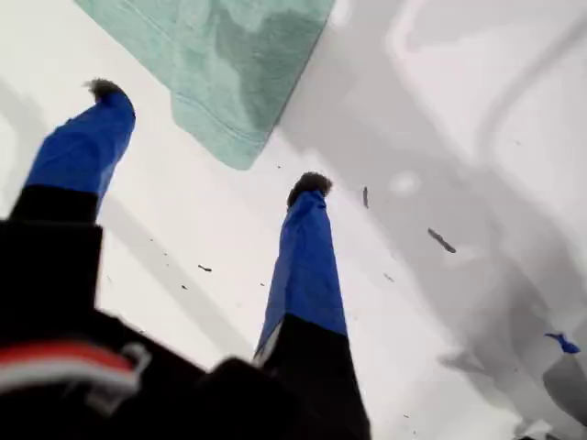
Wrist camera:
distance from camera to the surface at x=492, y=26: 15 cm.
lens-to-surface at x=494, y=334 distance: 21 cm.
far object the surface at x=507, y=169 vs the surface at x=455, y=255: The surface at x=455, y=255.
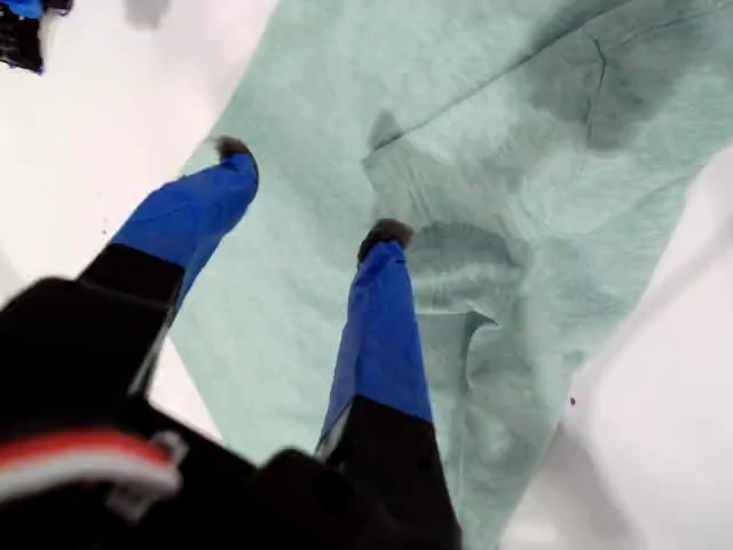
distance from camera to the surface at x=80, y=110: 39 cm.
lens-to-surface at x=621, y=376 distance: 23 cm.
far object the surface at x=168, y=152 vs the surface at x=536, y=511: The surface at x=168, y=152.
